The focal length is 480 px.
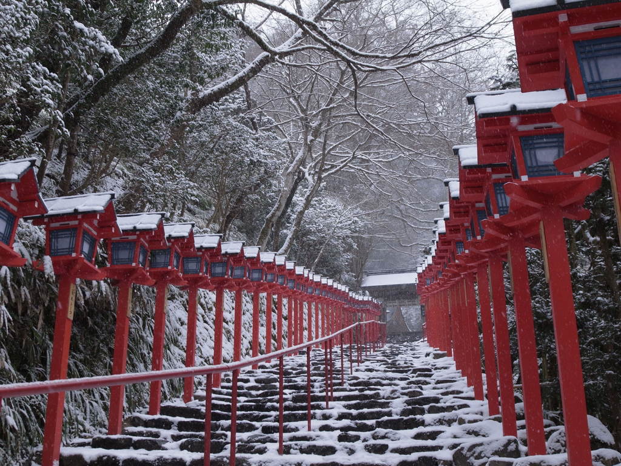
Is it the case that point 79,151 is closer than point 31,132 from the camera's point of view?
No

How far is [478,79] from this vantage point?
15117mm

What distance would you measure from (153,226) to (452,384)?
515 centimetres

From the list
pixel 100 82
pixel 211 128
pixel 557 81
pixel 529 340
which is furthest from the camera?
pixel 211 128

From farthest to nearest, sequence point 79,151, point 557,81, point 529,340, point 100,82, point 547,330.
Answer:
point 79,151, point 100,82, point 547,330, point 529,340, point 557,81

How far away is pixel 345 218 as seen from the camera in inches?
930

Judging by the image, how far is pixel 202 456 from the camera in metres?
4.89

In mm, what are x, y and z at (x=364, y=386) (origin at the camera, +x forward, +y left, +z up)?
(8078, -911, -2570)

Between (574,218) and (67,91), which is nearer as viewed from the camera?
(574,218)

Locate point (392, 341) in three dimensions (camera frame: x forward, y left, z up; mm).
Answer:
(25516, -4356, -5770)

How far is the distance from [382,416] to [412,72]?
38.2ft

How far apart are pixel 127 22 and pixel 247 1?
1.92m

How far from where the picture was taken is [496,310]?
498 cm

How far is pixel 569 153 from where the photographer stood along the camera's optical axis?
2.86 m

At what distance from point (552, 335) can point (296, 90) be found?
13.3 m

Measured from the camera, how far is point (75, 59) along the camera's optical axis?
590 cm

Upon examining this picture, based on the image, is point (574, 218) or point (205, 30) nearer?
point (574, 218)

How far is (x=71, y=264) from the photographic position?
16.1ft

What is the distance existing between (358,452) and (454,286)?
13.6 ft

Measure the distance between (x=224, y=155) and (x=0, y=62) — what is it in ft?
25.5

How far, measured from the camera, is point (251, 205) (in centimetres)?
1667

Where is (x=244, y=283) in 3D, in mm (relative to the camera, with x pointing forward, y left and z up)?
(9664, 1321, -1017)

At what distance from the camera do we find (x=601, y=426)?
465 cm
